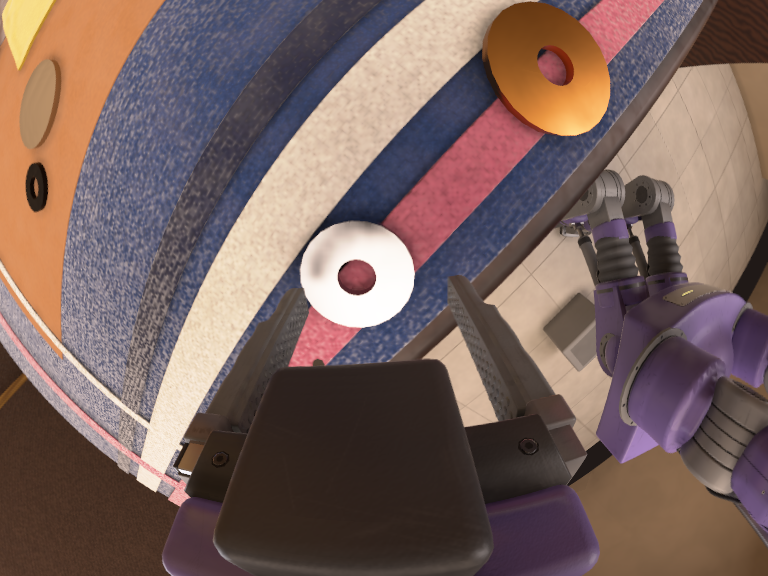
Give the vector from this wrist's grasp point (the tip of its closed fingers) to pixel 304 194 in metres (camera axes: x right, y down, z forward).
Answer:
(-0.046, -0.064, 0.010)

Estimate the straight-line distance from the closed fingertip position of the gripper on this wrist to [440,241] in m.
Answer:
0.06

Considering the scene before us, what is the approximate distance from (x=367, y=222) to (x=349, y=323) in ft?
0.24

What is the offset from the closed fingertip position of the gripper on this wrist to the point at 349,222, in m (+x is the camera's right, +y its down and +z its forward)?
(-0.017, -0.044, 0.011)

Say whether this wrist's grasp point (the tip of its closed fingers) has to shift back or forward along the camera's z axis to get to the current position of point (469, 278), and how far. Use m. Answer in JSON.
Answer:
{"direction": "forward", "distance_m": 0.042}

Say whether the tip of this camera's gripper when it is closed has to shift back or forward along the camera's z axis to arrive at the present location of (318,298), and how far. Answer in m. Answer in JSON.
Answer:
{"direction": "forward", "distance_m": 0.032}

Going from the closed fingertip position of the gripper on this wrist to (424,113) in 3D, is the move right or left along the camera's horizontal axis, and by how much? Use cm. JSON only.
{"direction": "right", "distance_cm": 3.0}

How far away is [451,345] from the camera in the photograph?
1.12 metres

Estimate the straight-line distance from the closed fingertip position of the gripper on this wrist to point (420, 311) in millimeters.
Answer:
63

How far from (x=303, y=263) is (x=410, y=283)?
72mm

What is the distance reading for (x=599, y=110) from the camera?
0.14m

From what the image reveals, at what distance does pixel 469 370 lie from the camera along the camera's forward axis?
1175 millimetres

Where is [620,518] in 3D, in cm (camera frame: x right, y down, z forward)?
(178.5, 174.0, 124.5)

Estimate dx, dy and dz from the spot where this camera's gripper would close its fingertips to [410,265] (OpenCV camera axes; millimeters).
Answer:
(21, -19, 23)

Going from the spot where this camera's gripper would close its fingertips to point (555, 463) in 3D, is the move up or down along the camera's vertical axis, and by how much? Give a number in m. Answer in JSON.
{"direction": "down", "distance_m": 0.031}

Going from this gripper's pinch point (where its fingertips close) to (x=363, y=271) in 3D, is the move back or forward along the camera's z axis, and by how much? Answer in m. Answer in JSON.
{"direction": "forward", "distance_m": 0.033}

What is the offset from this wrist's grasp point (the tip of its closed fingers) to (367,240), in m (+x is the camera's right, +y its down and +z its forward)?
(-0.006, -0.034, 0.016)

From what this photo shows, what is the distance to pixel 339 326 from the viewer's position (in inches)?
8.63

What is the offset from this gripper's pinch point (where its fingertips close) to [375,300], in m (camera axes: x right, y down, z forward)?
(-0.002, 0.004, 0.033)
